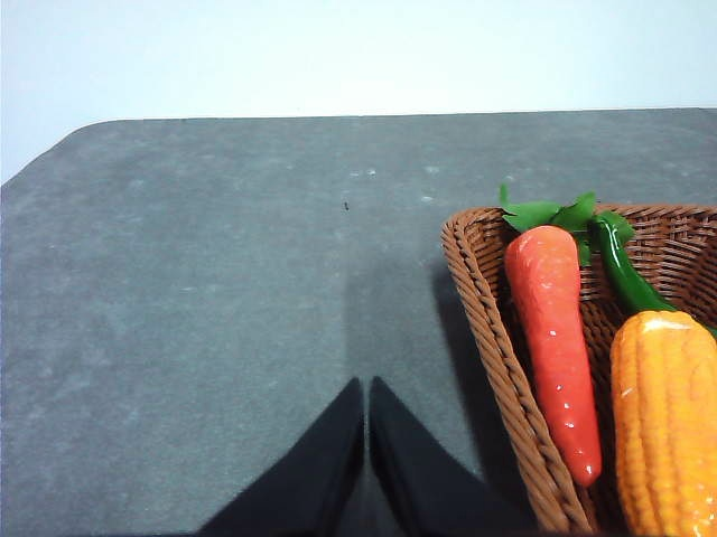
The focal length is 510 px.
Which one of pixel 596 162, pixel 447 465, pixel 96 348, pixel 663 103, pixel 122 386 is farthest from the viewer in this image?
pixel 663 103

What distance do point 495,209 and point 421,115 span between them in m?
0.439

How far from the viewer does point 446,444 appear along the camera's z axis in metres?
0.253

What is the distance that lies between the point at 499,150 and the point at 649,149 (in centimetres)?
17.6

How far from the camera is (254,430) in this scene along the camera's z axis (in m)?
0.262

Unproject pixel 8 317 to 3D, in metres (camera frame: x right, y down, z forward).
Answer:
(-0.239, 0.033, 0.336)

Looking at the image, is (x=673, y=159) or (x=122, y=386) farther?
(x=673, y=159)

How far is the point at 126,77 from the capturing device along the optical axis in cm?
66.6

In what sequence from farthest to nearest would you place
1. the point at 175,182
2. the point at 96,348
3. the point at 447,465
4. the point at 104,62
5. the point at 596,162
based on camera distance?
1. the point at 104,62
2. the point at 596,162
3. the point at 175,182
4. the point at 96,348
5. the point at 447,465

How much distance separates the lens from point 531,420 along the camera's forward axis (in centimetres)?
18.6

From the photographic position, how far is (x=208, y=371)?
296 millimetres

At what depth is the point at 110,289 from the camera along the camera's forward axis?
363 millimetres

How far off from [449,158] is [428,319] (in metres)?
0.299

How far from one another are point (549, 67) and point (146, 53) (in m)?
0.531

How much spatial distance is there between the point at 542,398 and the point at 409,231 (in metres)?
0.225

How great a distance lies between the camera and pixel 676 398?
0.203 metres

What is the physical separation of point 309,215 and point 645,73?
1.816 feet

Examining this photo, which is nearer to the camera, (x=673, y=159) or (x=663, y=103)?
(x=673, y=159)

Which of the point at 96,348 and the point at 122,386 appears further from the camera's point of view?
the point at 96,348

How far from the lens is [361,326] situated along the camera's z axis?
0.331 m

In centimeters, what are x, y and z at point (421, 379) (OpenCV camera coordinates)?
(2.8, 6.4, 29.1)

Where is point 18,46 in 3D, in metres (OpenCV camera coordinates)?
(-0.442, -0.277, 0.633)

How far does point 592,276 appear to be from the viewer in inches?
13.00
